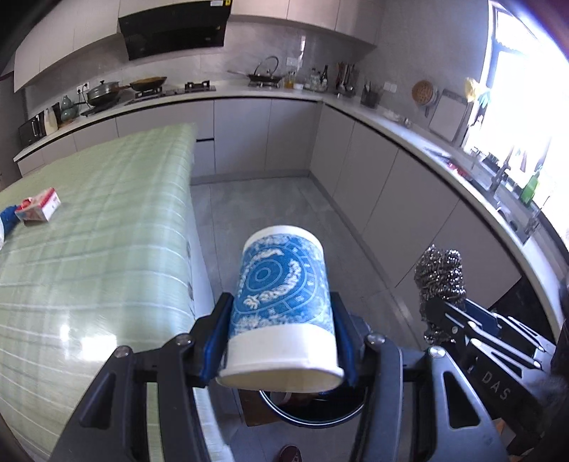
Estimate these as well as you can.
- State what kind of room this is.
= It is a kitchen.
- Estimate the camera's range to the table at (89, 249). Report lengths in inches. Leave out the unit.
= 7
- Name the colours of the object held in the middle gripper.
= Blue and white
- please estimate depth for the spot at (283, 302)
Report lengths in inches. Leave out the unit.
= 3
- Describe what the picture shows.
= Black robotic grippers hold a blue and white patterned container and a crumpled silver item in a kitchen, beside a table with a pale green checked covering.
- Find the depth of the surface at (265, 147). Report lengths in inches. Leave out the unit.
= 64
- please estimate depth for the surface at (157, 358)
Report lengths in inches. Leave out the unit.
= 3
